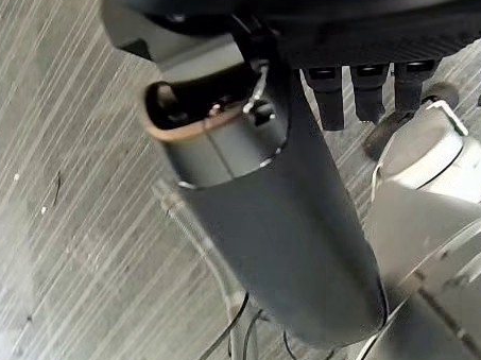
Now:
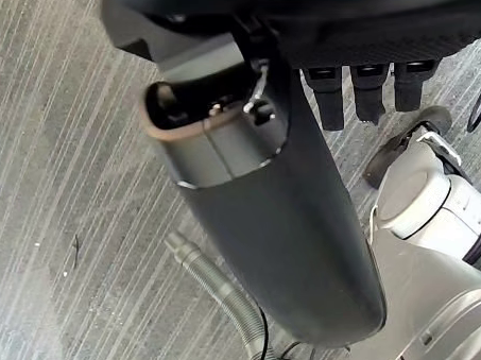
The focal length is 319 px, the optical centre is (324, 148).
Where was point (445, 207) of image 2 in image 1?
[455, 164]
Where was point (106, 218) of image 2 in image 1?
[92, 158]
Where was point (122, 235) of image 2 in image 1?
[107, 177]
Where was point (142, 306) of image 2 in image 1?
[121, 252]
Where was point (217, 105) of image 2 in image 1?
on the gripper
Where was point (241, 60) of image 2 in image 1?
on the gripper
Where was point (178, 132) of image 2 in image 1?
on the gripper
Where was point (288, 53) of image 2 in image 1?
on the gripper
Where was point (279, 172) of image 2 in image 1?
on the gripper
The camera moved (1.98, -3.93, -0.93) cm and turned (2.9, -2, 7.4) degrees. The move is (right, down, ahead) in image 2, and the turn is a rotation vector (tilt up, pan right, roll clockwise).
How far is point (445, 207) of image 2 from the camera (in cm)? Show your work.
In image 1: (455, 164)
Lens distortion: small
Without the rotation = (455, 164) rotated by (-2.9, 2, -7.4) degrees = (471, 162)
Shift in y = 162 − 207 = -45 px
Pixels from centre = 162 − 148 = 14 px
Depth = (focal length × move down − pixels from centre × move ahead) ÷ shift = (319 × (-3.93) − 14 × (-0.93)) ÷ (-45) = (-1253.67 − (-13.02)) ÷ (-45) = -1240.65 ÷ (-45) = 27.6 cm
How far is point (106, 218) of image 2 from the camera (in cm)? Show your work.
In image 1: (92, 158)
Lens distortion: small
Without the rotation = (92, 158) rotated by (-2.9, 2, -7.4) degrees = (112, 202)
Shift in y = 202 − 218 = -16 px
Pixels from centre = 202 − 148 = 54 px
Depth = (focal length × move down − pixels from centre × move ahead) ÷ shift = (319 × (-3.93) − 54 × (-0.93)) ÷ (-16) = (-1253.67 − (-50.22)) ÷ (-16) = -1203.45 ÷ (-16) = 75.2 cm
